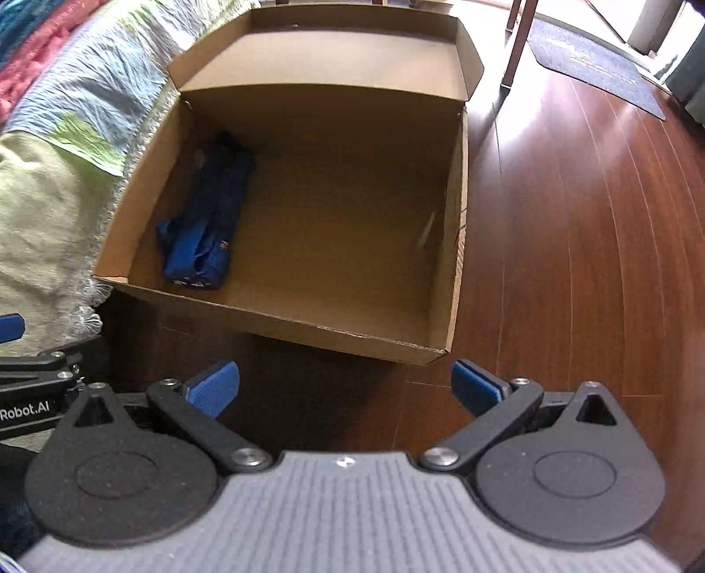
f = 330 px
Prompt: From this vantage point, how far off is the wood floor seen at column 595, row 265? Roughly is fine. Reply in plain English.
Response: From where the picture was taken, the wood floor seen at column 595, row 265 is about 516 millimetres away.

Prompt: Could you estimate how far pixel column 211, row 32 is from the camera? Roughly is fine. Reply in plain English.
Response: In this image, the depth of pixel column 211, row 32 is roughly 301 millimetres.

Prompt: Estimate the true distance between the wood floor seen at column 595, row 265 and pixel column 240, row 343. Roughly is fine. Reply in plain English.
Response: The Euclidean distance from the wood floor seen at column 595, row 265 to pixel column 240, row 343 measures 669 millimetres.

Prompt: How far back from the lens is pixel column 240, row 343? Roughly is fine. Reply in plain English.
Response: The range from the camera to pixel column 240, row 343 is 493 millimetres.

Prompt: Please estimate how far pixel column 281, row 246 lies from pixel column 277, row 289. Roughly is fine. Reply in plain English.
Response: Taking depth into account, pixel column 281, row 246 and pixel column 277, row 289 are 50 millimetres apart.

